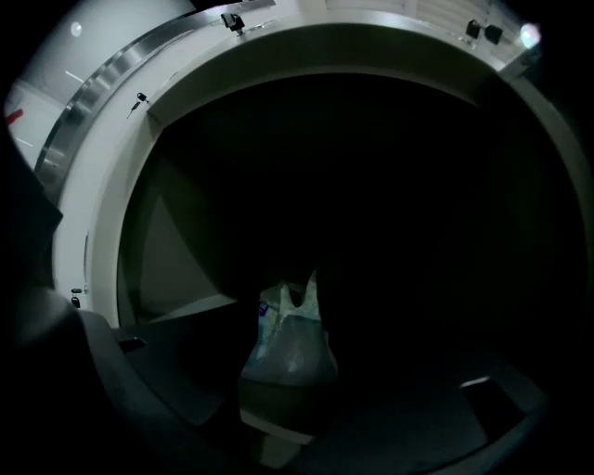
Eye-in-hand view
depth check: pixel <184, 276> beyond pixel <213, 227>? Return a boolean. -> False
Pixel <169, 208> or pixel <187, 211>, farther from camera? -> Pixel <187, 211>
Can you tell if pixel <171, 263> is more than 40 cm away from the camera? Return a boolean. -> False
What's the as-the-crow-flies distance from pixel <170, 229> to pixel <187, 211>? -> 3.5 cm
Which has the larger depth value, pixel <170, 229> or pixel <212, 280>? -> Pixel <212, 280>
